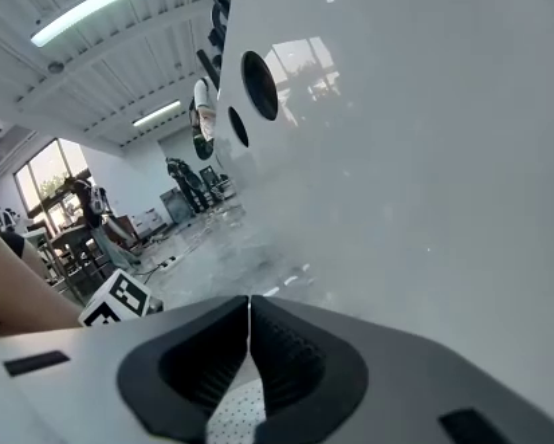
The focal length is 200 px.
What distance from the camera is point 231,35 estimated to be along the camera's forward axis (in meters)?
0.23

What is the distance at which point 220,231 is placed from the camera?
1801mm

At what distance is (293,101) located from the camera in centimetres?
21.1

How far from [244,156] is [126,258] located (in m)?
2.65

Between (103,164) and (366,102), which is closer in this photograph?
(366,102)

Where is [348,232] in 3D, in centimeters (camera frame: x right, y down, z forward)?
(9.6, 1.5, 27.1)

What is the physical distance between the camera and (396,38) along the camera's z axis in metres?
0.08

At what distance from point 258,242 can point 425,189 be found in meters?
1.00

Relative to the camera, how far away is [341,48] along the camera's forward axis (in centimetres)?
11.8

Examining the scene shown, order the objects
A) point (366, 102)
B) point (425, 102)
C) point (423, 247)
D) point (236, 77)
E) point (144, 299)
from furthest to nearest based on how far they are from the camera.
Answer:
point (236, 77), point (144, 299), point (423, 247), point (366, 102), point (425, 102)

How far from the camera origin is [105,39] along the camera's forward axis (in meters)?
1.46

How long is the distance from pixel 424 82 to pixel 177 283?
47.55 inches

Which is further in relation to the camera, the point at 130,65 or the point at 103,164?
the point at 103,164

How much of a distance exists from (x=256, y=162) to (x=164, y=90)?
15.584 feet

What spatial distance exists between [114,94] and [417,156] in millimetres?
4633

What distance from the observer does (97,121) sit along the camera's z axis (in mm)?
3027

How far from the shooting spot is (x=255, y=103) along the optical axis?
30.3 cm

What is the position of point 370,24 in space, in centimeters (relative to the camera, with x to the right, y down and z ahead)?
(6.3, -11.9, 8.7)

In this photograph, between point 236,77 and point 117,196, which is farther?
point 117,196

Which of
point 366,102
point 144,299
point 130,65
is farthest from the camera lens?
point 130,65

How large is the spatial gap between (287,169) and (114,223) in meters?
2.81

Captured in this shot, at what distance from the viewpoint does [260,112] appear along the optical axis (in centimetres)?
30.4

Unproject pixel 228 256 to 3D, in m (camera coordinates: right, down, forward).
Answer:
(-0.262, 0.195, 1.091)
